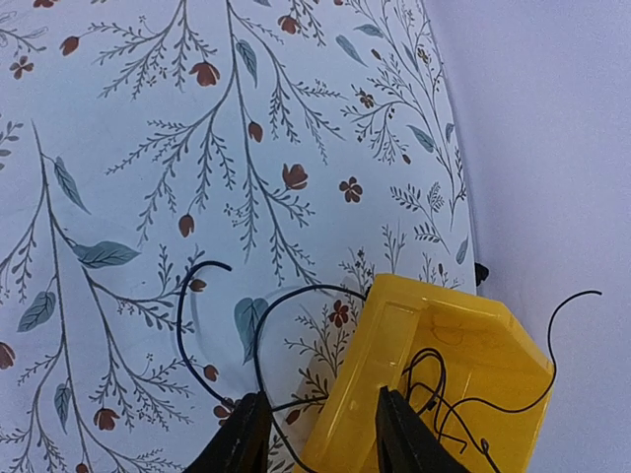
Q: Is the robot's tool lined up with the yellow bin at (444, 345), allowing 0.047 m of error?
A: No.
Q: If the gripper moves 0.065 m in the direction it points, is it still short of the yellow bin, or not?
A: Yes.
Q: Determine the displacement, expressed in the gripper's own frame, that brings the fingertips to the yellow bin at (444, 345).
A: Right by 0.084 m, down by 0.067 m and forward by 0.092 m.
